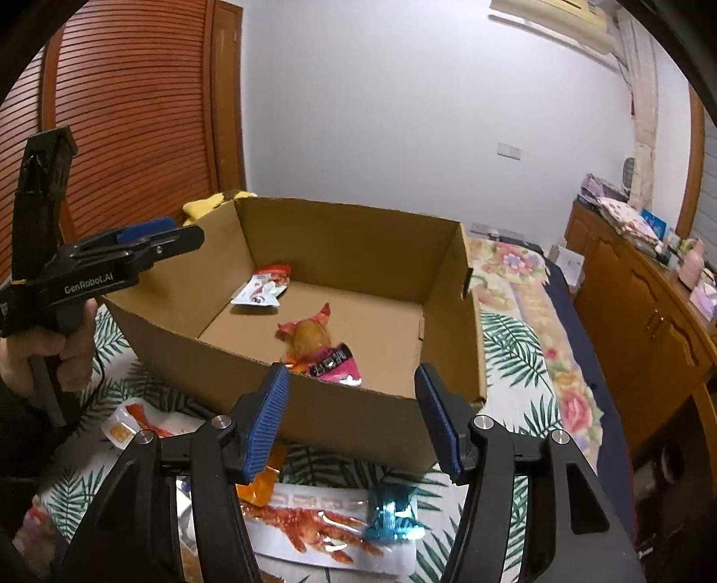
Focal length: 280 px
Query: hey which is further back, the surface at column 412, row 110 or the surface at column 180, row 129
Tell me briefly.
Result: The surface at column 412, row 110.
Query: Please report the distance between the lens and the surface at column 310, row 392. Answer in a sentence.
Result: I'd estimate 14.0 centimeters.
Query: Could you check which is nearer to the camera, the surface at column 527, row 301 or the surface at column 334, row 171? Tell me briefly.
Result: Looks like the surface at column 527, row 301.
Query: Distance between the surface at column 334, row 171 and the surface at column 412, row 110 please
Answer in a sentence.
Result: It's about 71.0 centimeters.
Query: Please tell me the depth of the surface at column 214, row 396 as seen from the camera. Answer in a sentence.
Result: It's 19.7 centimeters away.
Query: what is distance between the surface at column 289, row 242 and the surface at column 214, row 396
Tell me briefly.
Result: Just about 23.4 centimeters.
